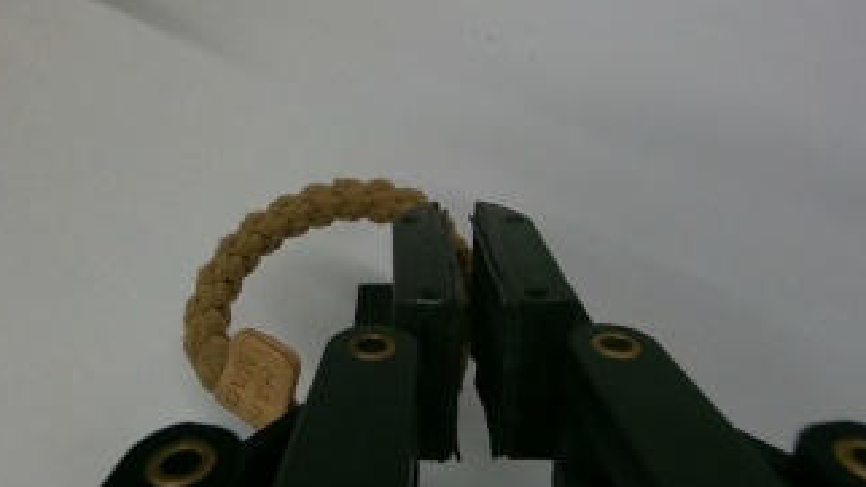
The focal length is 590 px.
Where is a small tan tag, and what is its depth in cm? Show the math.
Pixel: (256, 380)
Opposite edges: (246, 421), (271, 341)
Apparent size = √((271 − 246)² + (421 − 341)²) = 84 px
True size ≈ 1.2 cm
Depth = focal length × true size ÷ apparent size = 590 × 1.2 ÷ 84 = 8.4 cm
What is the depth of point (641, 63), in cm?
17.8
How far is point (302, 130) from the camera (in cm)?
17.6
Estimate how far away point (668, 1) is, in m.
0.191
